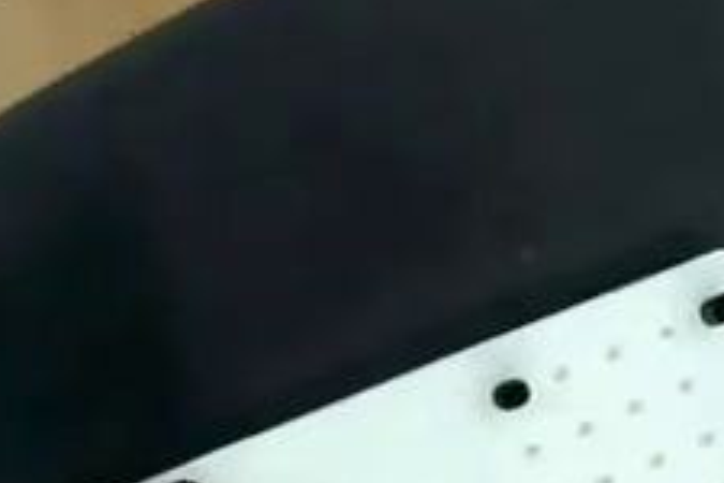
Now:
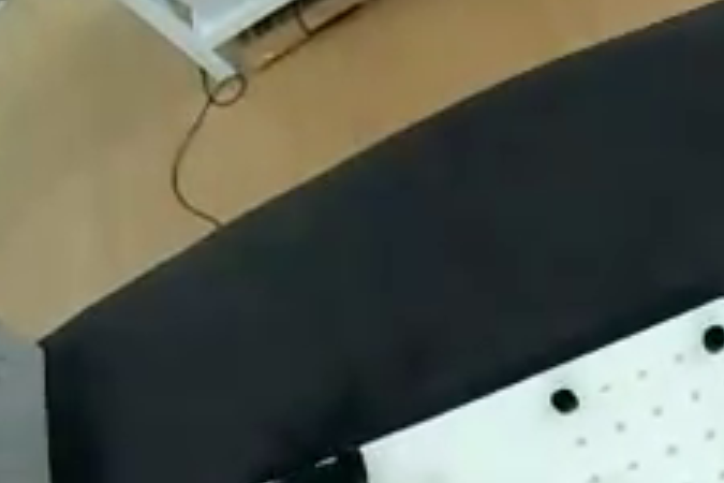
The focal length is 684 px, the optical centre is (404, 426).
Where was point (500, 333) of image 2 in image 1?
[400, 285]
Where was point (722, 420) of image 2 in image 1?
[722, 418]
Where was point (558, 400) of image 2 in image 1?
[502, 393]
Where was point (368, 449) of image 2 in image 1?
[219, 460]
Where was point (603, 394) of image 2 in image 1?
[561, 383]
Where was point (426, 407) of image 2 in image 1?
[304, 396]
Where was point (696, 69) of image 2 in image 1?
out of view
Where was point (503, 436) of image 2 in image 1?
[421, 441]
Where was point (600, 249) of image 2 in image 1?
[545, 167]
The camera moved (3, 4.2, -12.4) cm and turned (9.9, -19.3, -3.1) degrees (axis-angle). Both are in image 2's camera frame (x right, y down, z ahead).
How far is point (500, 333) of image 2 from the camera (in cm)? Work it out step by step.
Same point in image 1: (400, 285)
Lens distortion: small
With the camera's turn undone = (400, 285) rotated by (-9.9, 19.3, 3.1) degrees = (642, 408)
Parallax in x = 642 − 500 = 142 px
Pixels from centre = 642 − 404 = 238 px
Depth = (focal length × move right − pixels from centre × move ahead) / parallax = (684 × 3 − 238 × (-12.4)) / 142 = (2052 − (-2951.2)) / 142 = 5003.2 / 142 = 35.2 cm
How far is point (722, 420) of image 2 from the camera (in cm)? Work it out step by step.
Same point in image 1: (722, 418)
Lens distortion: too large to triangulate
Estimated depth ≈ 29.3 cm
